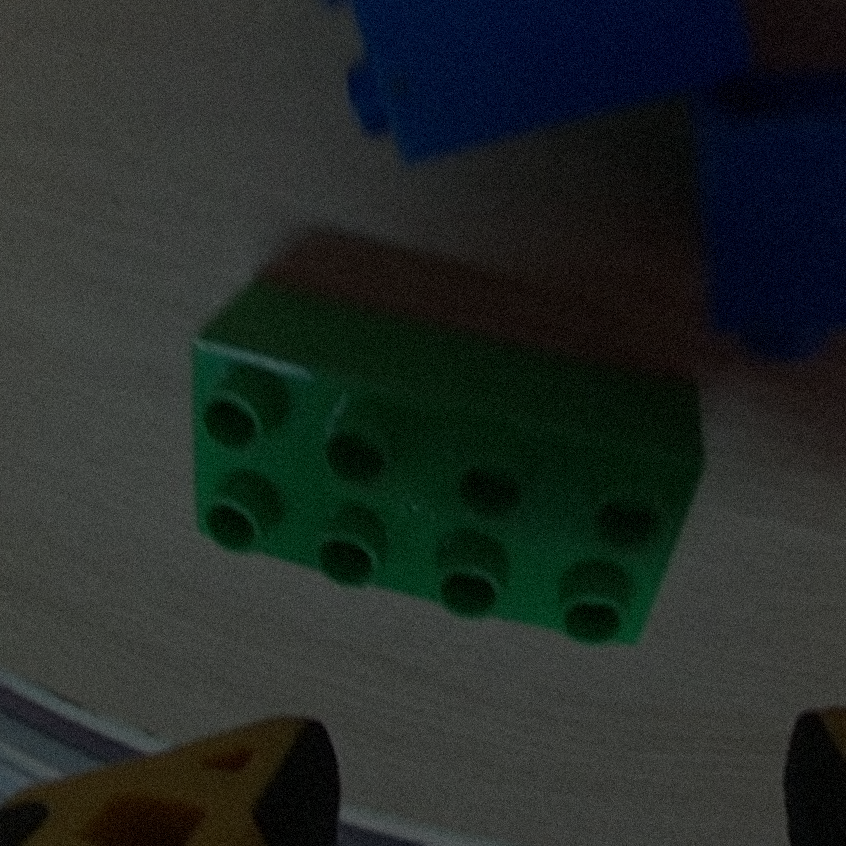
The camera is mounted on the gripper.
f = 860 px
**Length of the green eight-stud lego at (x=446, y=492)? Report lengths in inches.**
2.4 inches

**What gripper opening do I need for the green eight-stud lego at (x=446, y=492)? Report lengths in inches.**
1.4 inches

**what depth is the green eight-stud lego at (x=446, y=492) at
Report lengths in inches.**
3.9 inches

